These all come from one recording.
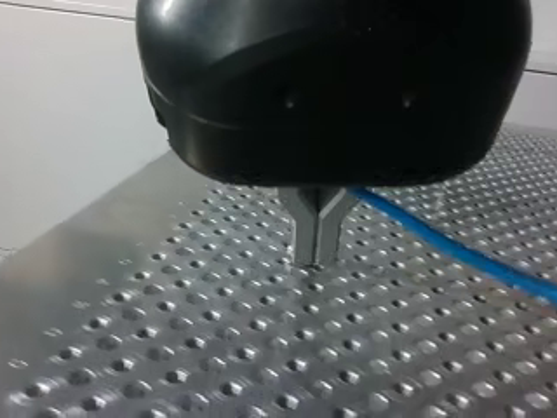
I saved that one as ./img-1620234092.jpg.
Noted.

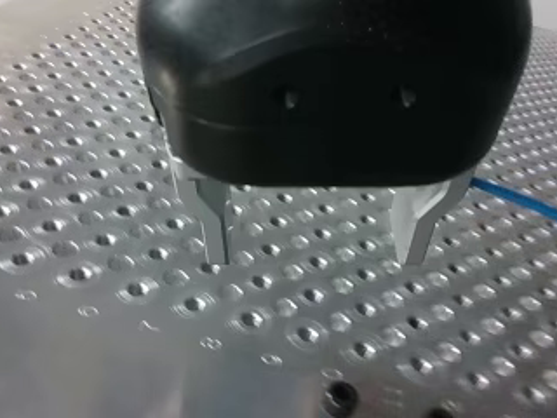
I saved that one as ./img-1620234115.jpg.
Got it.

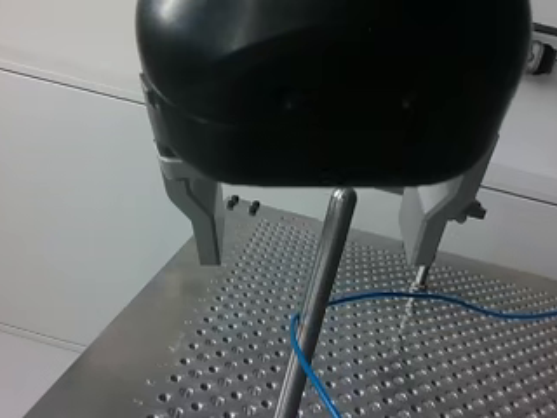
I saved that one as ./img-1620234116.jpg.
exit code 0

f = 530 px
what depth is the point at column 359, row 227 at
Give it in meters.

1.198 metres

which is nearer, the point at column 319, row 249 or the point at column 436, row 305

the point at column 319, row 249

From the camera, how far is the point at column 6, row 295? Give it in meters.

1.387 metres

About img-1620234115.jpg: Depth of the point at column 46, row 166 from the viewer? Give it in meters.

0.226 metres

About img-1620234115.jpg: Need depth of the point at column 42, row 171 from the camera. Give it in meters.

0.222 metres

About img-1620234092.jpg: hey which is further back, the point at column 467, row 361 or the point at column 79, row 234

the point at column 79, row 234

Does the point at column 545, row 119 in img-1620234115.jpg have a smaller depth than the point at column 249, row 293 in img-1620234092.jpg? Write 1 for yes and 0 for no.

0

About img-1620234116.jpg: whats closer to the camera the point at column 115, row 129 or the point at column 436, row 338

the point at column 436, row 338

